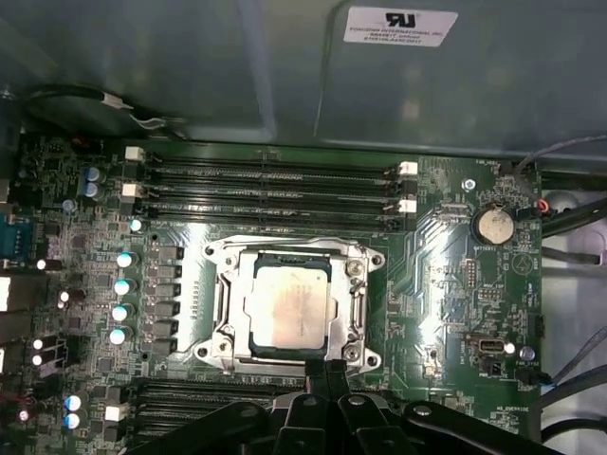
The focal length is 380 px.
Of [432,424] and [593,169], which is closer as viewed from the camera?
[432,424]

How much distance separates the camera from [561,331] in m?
0.22

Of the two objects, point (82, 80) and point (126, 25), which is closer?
point (126, 25)

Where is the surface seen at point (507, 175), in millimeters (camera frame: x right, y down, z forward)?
(121, -33, 218)

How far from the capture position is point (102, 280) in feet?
0.68

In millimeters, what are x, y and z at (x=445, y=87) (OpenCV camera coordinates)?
(55, -55, 143)

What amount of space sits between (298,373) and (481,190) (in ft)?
0.48

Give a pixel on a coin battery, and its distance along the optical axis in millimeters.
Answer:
(494, 226), 210 millimeters

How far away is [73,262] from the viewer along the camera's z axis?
21.0 centimetres

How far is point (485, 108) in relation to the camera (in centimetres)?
15.9

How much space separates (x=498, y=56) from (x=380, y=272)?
12.4 centimetres

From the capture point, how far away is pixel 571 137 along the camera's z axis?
0.608ft

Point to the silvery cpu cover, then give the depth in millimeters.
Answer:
[356,301], 205 millimeters

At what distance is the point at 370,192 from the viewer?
0.21 metres

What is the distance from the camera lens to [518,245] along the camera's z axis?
21.5 cm

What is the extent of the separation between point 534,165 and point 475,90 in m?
0.10

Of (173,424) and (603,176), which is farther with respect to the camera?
(603,176)

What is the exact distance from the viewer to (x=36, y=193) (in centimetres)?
21.0

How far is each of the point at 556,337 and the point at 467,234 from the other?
0.281 feet
